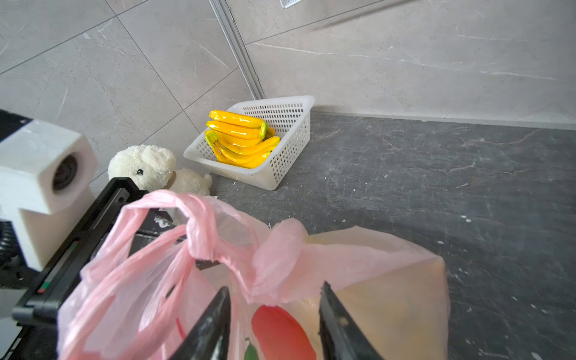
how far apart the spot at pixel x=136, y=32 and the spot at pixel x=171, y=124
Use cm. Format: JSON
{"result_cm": 22.7}
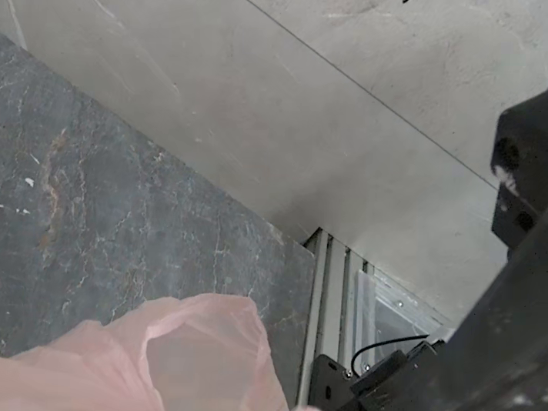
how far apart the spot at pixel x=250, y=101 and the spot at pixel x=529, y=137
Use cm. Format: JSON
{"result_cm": 56.8}
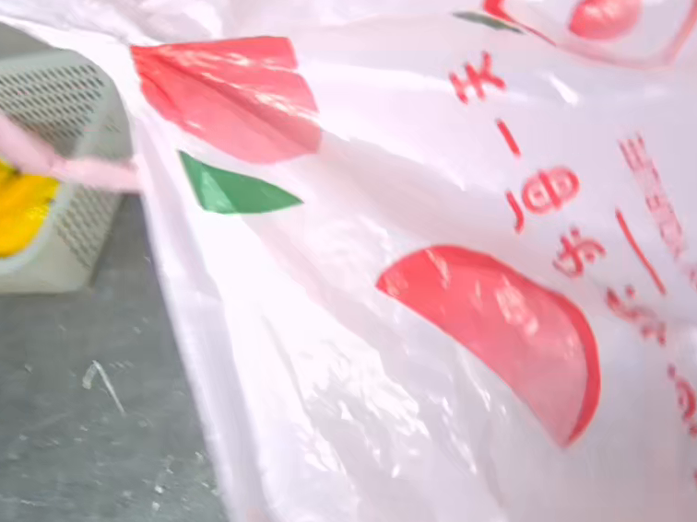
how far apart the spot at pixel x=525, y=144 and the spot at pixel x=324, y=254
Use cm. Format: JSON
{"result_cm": 6.7}
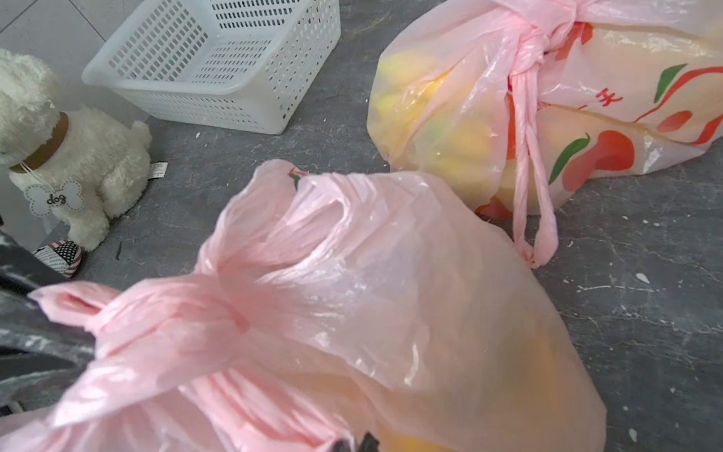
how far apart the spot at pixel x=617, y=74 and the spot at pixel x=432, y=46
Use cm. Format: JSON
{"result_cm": 12.0}
